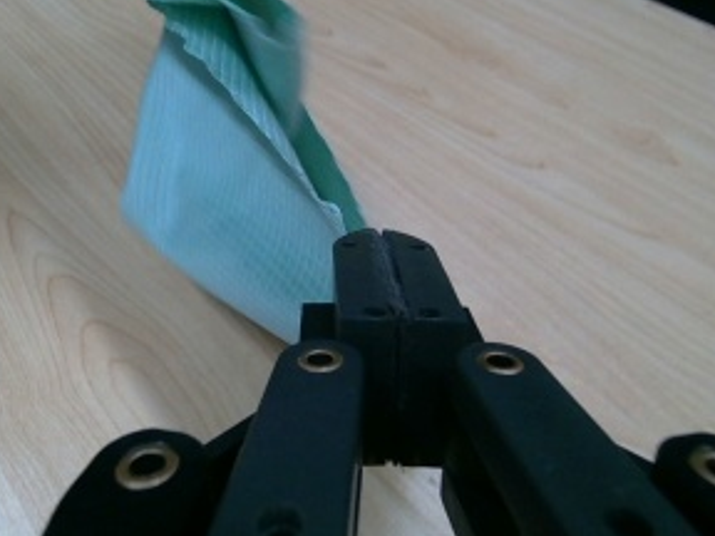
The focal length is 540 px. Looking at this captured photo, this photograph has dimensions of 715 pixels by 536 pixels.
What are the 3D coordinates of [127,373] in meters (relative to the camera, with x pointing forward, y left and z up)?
(0.196, 0.085, -0.039)

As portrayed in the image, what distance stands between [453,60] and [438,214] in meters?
0.14

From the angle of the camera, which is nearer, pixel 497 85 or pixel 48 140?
pixel 48 140

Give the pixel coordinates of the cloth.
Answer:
(219, 194)

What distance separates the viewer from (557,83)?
1.117 ft

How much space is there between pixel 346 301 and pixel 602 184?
24.3 centimetres

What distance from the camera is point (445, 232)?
254 mm

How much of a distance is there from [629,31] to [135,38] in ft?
1.13

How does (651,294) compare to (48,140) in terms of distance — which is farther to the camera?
(48,140)

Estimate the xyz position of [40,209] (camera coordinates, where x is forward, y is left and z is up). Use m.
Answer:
(0.240, 0.145, 0.027)

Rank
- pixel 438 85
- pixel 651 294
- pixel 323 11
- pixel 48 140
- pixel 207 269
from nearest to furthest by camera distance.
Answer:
pixel 207 269, pixel 651 294, pixel 48 140, pixel 438 85, pixel 323 11

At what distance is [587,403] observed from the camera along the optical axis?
206 mm

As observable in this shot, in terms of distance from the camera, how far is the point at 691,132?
0.32m

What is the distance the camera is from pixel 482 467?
0.07 meters

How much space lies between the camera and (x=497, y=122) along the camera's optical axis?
310mm

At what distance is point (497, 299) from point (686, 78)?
0.24 meters

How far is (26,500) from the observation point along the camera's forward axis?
167 mm

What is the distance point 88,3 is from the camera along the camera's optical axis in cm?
35.5
